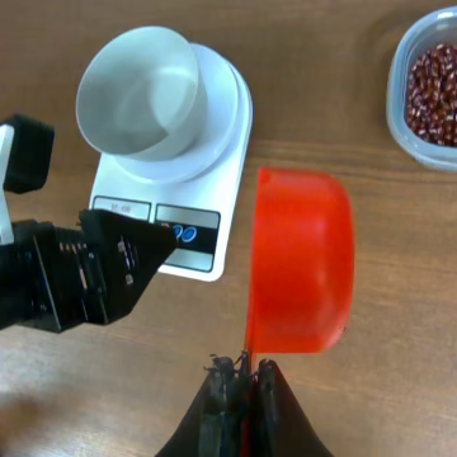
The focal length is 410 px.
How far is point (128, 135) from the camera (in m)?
0.387
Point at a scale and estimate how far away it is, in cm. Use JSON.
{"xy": [177, 192], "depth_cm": 38.9}
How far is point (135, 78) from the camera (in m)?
0.397
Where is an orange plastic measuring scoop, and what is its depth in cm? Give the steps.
Position in the image: (301, 281)
Opposite edges: (296, 352), (309, 173)
Size in the image = sqrt((309 - 296)^2 + (352 - 173)^2) = 179 px
Physical size ≈ 4.5 cm
Distance = focal length * physical size / size in the image = 410 * 4.5 / 179 = 10.3 cm
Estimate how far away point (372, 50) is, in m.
0.384
